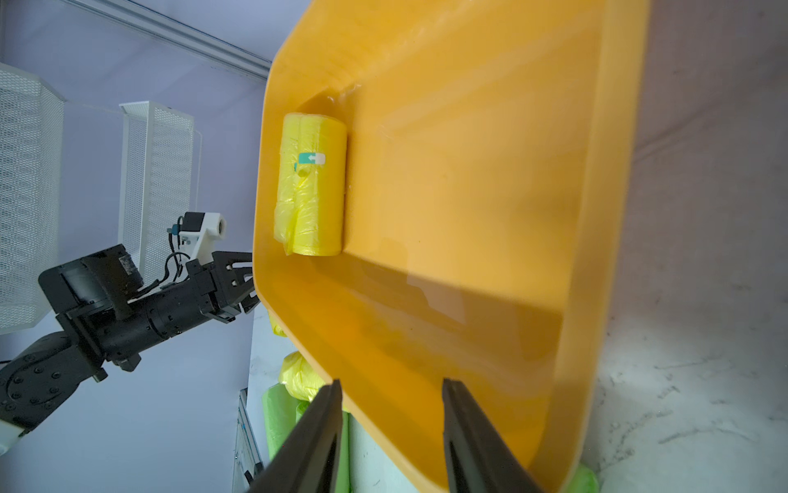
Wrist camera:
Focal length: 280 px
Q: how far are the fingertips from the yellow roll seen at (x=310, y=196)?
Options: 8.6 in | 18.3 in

8.6 in

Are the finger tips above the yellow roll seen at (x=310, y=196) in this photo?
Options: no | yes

no

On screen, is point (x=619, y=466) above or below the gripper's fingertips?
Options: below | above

below

